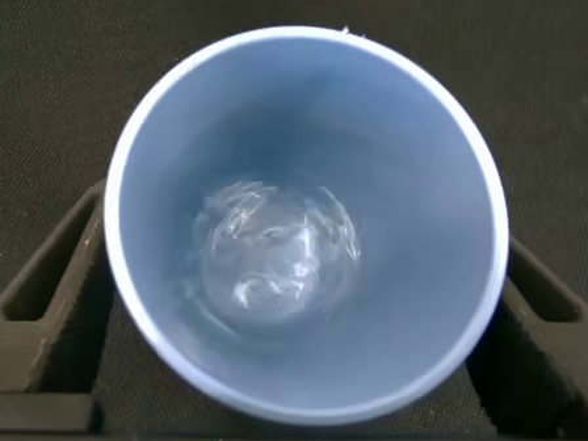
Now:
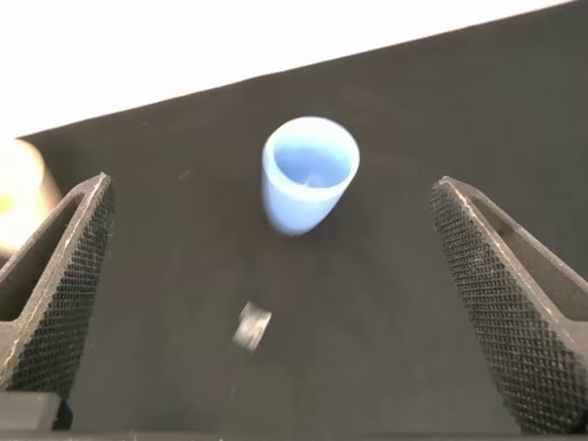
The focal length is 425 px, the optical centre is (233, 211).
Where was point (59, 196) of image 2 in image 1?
out of view
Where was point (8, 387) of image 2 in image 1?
on the gripper
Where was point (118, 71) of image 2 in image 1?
out of view
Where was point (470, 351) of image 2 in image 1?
out of view
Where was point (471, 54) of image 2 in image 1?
out of view
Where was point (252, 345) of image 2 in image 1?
out of view
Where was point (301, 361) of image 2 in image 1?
out of view
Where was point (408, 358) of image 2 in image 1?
out of view
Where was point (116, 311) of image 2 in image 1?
out of view
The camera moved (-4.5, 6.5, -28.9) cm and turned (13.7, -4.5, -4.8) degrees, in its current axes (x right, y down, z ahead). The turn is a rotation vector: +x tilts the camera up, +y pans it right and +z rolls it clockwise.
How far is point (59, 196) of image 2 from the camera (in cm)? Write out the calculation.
In image 1: out of view, so can't triangulate
Depth by eye ≈ 45.1 cm
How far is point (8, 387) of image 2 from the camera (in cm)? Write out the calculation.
In image 1: it moves with the camera, so can't triangulate
Depth by eye ≈ 6.6 cm
